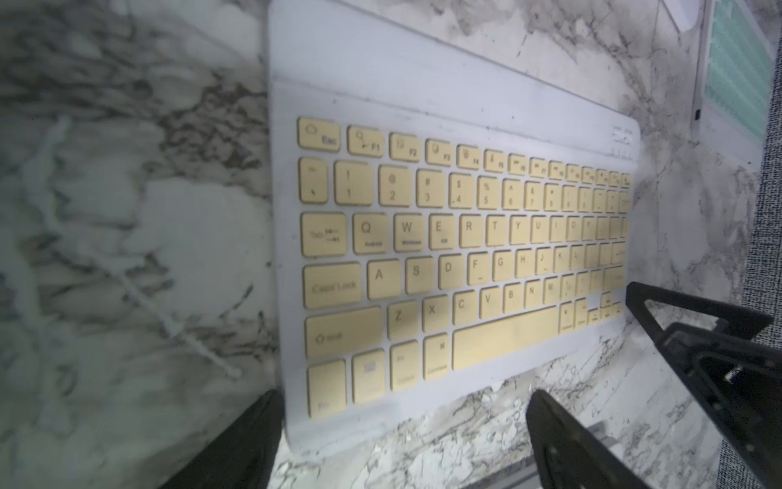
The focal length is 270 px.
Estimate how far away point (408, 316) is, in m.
0.111
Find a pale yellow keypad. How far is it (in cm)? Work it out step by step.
Position in the image: (319, 133)
Opposite edges: (298, 131), (340, 137)
Size in the image = √((340 − 298)² + (137 − 131)²) = 42 px
Actual size ≈ 1.4 cm
Distance from the camera = focal length × actual size / size in the image = 270 × 1.4 / 42 = 9.0 cm
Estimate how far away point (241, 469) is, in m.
0.076
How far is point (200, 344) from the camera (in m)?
0.082
